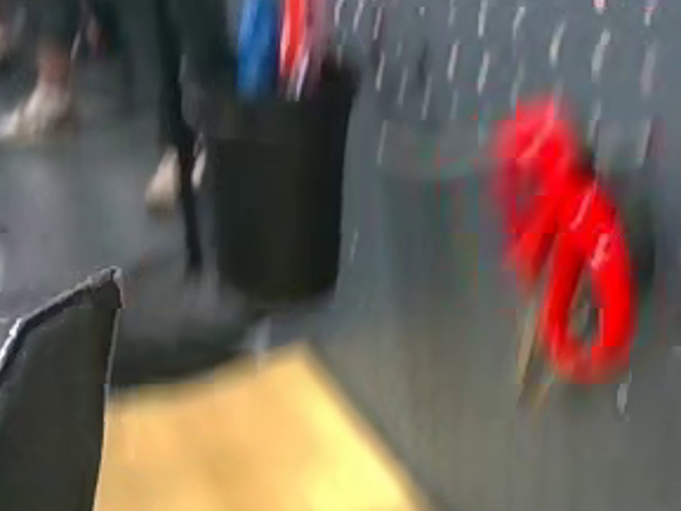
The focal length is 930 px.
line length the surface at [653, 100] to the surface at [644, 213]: 39 mm
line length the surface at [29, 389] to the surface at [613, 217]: 264 mm
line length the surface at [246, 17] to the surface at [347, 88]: 58 mm
